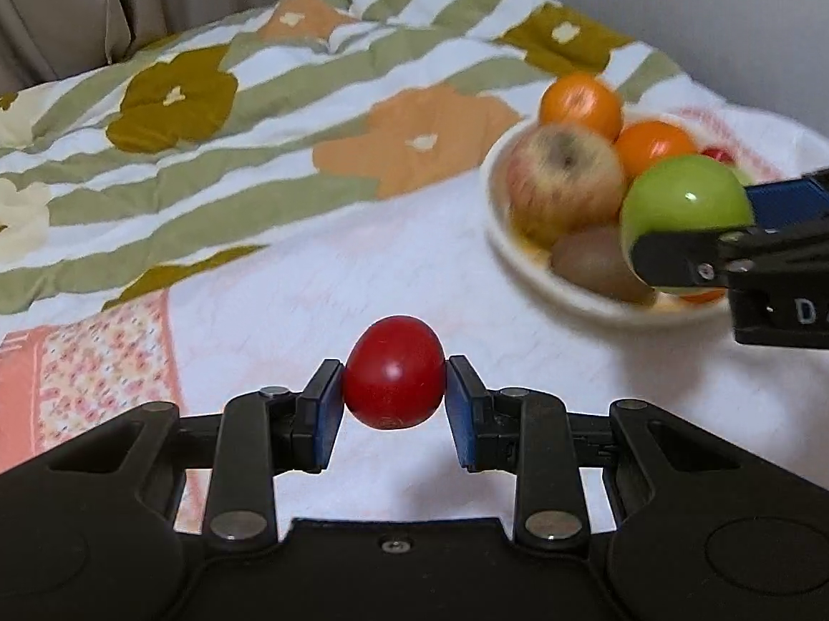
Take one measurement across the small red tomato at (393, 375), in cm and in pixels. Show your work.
Physical size ≈ 3.2 cm
Edges: (393, 316), (393, 428)
Apparent size = 428 − 316 = 112 px
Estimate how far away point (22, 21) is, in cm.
90.2
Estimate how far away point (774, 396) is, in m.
0.234
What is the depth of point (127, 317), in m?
0.332
